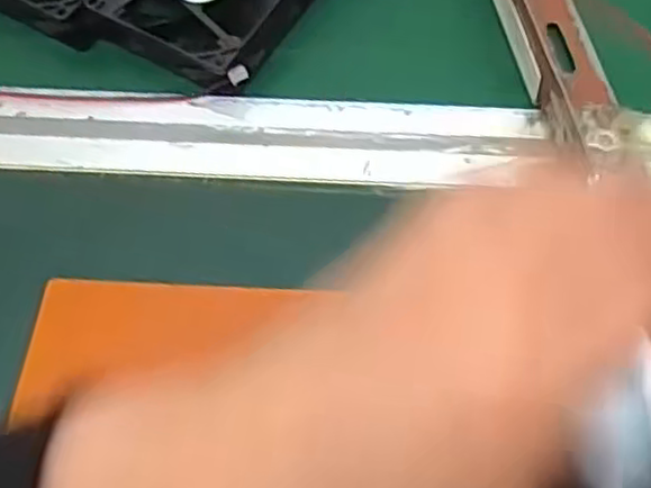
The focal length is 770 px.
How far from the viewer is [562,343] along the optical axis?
157 millimetres

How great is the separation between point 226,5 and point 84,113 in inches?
3.23

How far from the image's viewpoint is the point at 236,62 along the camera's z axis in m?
0.356

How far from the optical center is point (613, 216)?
16.5cm

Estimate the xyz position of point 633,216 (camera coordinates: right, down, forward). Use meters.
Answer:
(0.069, -0.006, 0.164)

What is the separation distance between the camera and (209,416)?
181 mm

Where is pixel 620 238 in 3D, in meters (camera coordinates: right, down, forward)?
(0.065, -0.001, 0.163)

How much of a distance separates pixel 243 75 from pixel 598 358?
0.806ft

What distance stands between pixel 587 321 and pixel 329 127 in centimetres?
21.2

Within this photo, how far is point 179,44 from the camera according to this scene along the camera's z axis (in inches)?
14.20

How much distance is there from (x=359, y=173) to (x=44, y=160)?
137mm

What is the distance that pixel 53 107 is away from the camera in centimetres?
37.0

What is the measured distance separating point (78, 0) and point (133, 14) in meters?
0.026

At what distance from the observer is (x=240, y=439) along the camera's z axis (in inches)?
6.96

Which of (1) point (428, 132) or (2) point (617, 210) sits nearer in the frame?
(2) point (617, 210)

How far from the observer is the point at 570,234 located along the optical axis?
0.547ft

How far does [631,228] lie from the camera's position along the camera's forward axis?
6.41 inches

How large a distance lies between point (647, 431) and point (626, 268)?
0.158 ft

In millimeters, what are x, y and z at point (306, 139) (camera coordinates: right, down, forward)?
(-8, -48, 353)
